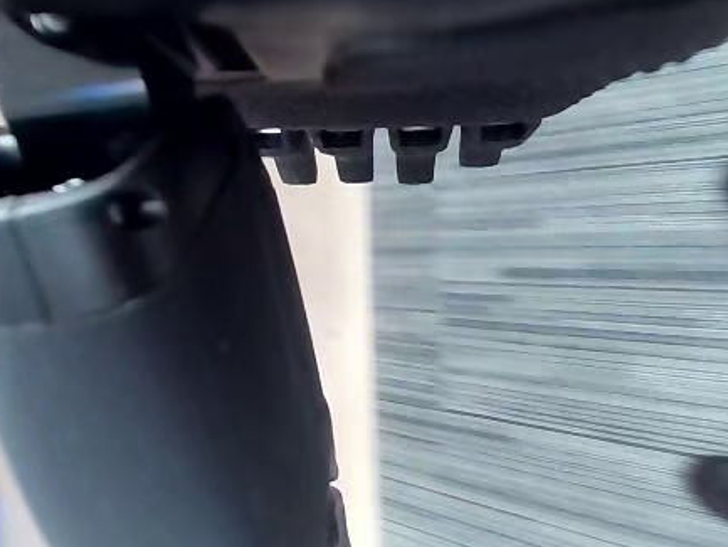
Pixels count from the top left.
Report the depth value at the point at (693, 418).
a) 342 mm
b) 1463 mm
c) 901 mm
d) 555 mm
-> d)
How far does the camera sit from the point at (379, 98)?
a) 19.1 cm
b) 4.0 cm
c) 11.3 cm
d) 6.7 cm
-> d)
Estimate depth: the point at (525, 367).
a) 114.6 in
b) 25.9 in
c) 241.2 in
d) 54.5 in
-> b)
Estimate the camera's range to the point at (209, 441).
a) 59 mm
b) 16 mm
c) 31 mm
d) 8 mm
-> a)
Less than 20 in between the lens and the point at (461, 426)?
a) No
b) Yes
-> a)
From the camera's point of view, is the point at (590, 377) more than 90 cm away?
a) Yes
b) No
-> b)
